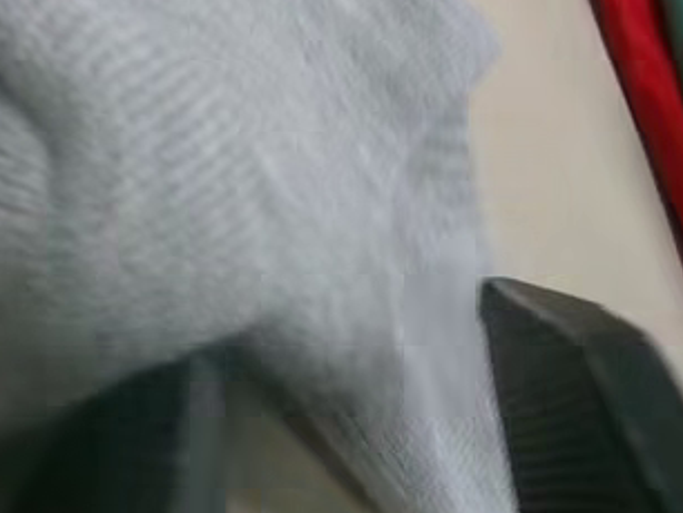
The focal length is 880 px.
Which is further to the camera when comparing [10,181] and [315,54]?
[315,54]

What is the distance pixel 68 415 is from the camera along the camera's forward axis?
0.218 feet

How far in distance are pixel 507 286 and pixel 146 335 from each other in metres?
0.04

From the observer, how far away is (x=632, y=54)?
0.29m

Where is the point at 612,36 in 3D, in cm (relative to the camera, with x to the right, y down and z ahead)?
(8.9, -7.3, 29.7)

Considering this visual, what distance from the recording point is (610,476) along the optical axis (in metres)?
0.07

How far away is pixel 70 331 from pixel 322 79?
60mm

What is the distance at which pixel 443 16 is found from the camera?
0.15 m

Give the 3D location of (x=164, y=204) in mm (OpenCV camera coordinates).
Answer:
(-12, -4, 61)

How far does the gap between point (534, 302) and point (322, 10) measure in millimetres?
55

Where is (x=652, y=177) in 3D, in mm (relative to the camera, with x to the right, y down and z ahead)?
(100, -26, 294)

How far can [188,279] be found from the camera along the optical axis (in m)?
0.06

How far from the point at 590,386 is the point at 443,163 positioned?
7.3 centimetres

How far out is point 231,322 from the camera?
0.225 ft

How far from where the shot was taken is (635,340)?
0.08 meters

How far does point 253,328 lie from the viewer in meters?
0.08

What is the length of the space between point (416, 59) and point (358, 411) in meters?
0.06

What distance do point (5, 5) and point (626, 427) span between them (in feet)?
0.17

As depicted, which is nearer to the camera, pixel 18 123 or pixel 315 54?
pixel 18 123

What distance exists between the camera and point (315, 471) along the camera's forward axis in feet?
0.33

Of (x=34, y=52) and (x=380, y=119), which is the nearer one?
(x=34, y=52)
